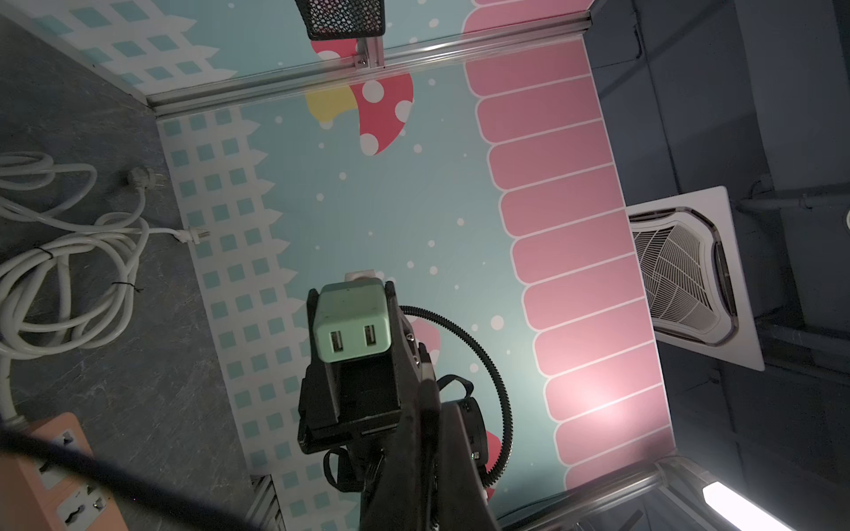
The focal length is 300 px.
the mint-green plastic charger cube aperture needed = 0.041 m.
